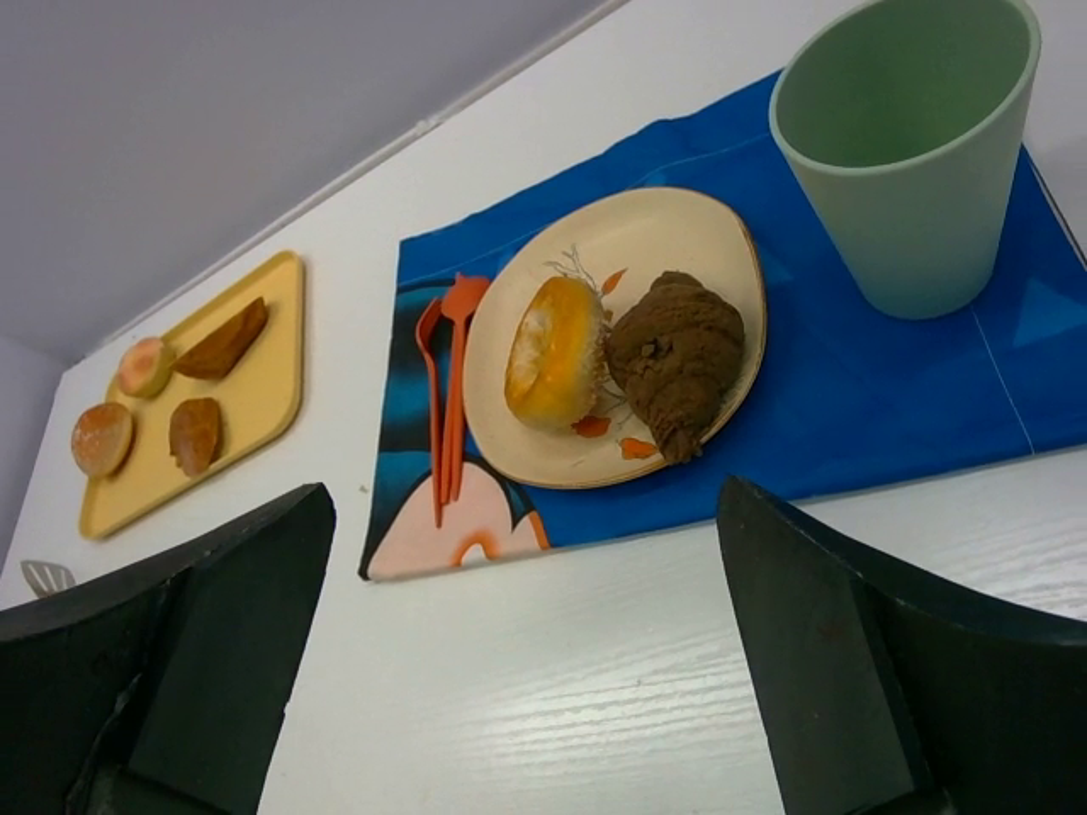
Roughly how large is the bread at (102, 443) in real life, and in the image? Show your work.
Actual size ≈ 7.4 cm
Opposite edges: (102, 404), (102, 476)
Apparent size = 476 - 404 = 72 px
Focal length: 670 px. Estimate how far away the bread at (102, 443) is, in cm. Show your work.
Distance = focal length · actual size / apparent size = 670 · 7.4 / 72 = 68.9 cm
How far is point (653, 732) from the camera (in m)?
0.309
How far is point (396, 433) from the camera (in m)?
0.481
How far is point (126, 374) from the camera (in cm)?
68.6
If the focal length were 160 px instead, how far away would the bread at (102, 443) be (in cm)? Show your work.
Distance = focal length · actual size / apparent size = 160 · 7.4 / 72 = 16.4 cm
